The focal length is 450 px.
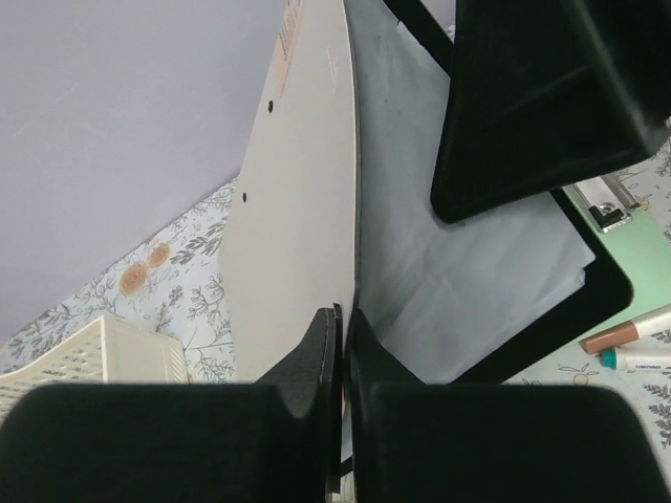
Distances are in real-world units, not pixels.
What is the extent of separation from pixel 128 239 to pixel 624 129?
0.520 metres

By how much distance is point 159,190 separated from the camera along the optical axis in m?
0.489

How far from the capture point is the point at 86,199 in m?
0.464

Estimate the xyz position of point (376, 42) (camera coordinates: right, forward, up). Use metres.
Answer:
(0.017, 0.182, 0.085)

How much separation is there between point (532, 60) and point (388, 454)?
4.54 inches

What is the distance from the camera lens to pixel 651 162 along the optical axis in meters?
0.313

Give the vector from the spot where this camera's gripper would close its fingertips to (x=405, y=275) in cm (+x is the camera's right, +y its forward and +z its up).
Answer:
(2.5, 3.4, 1.1)

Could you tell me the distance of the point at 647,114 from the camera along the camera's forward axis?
0.096 m

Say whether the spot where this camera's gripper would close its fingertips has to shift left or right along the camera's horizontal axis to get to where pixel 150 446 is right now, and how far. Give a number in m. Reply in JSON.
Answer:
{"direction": "left", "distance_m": 0.016}

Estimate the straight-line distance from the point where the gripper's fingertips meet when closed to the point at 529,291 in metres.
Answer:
0.061

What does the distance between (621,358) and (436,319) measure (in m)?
0.165

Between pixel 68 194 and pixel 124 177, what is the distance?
54 mm

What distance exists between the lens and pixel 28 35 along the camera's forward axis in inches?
13.47

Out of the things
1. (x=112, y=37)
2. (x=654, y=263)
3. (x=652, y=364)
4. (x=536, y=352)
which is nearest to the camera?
(x=536, y=352)

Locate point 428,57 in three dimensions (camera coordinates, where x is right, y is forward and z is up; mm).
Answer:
(36, 173, 75)

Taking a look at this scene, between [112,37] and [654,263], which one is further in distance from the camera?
[112,37]

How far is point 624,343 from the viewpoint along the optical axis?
0.270 meters

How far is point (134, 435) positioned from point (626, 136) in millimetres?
112

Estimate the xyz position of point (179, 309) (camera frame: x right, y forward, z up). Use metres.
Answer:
(-0.157, 0.459, -0.059)

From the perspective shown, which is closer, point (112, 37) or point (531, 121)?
point (531, 121)

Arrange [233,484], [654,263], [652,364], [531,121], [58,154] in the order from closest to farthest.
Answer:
[233,484], [531,121], [652,364], [654,263], [58,154]

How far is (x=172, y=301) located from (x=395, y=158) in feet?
1.169

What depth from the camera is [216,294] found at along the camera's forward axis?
44.5 centimetres

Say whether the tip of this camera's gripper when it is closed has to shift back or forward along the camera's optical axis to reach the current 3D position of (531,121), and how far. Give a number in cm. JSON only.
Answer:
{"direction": "back", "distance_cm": 2.7}

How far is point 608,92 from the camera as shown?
0.099 metres

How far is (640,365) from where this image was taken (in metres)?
0.258

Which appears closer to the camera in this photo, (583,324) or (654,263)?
(583,324)
